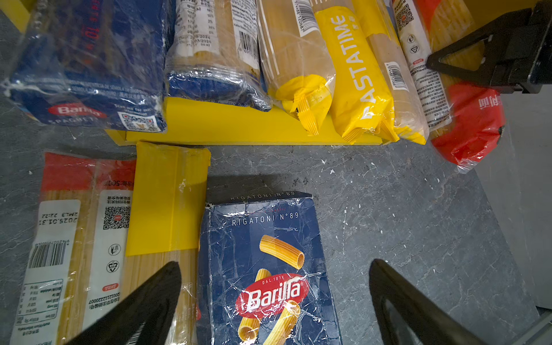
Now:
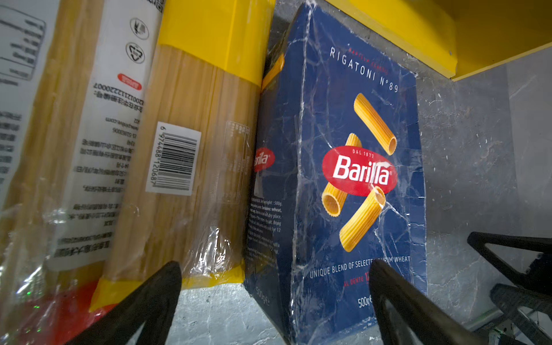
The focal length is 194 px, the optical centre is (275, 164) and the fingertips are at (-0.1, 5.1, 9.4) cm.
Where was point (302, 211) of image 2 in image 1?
out of view
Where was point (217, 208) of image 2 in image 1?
out of view
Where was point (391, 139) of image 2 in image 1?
[298, 255]
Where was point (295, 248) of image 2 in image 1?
out of view
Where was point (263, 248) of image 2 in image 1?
out of view
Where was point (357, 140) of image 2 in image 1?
[266, 272]
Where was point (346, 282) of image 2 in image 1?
out of view
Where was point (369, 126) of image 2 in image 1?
[275, 255]
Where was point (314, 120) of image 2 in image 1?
[224, 278]
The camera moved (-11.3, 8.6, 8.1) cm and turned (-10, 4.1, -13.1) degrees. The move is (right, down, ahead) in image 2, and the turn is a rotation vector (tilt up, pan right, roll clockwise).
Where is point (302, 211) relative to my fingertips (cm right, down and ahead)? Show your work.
Match in image 1: out of view, so can't triangulate
Depth: about 11.6 cm
Right of the camera = (x - centre x) * depth / focal length = (302 - 275) * 11.6 / 194 = 1.6 cm
Down from the camera = (y - centre y) * depth / focal length = (211 - 164) * 11.6 / 194 = 2.8 cm
From the fingertips = (right, down, depth) - fingertips = (1.6, 2.8, 11.6) - (-0.1, 5.1, 9.4) = (1.7, -2.3, 2.2) cm
If I closed now, would that point be between the fingertips? no
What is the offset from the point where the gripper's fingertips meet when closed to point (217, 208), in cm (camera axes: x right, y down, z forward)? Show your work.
Match in image 1: out of view, so can't triangulate
Depth: about 12.9 cm
Right of the camera = (x - centre x) * depth / focal length = (217 - 275) * 12.9 / 194 = -3.9 cm
Down from the camera = (y - centre y) * depth / focal length = (208 - 164) * 12.9 / 194 = 2.9 cm
From the fingertips = (right, down, depth) - fingertips = (-3.9, 2.9, 12.9) - (-0.1, 5.1, 9.4) = (-3.8, -2.2, 3.5) cm
If I closed now, would that point be between the fingertips? no
